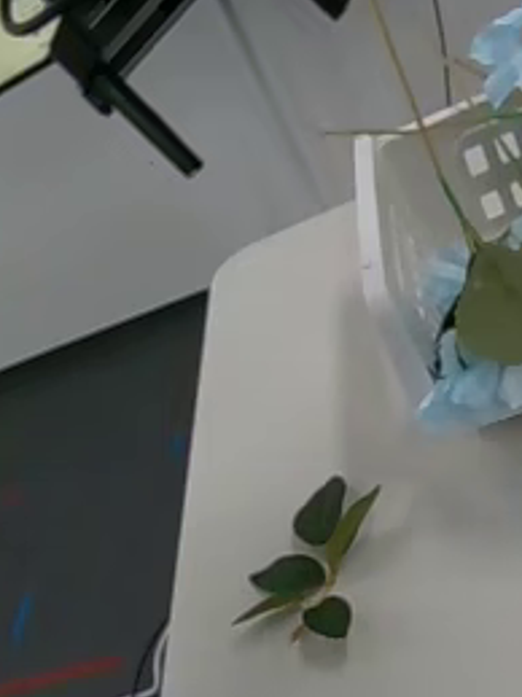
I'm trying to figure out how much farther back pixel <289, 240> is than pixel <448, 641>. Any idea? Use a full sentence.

The difference in camera distance, pixel <289, 240> minus pixel <448, 641>, is 0.500m.

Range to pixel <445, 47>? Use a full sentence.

The camera is separated from pixel <445, 47> by 2.393m.

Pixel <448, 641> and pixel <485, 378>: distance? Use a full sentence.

The distance of pixel <448, 641> from pixel <485, 378> is about 0.159m.

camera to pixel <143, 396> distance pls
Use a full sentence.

Pixel <143, 396> appears at a camera distance of 2.556m.

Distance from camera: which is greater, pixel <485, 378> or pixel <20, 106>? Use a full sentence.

Of pixel <485, 378> and pixel <20, 106>, the one farther from the camera is pixel <20, 106>.

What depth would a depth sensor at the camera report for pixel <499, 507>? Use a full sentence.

The depth of pixel <499, 507> is 0.630m.

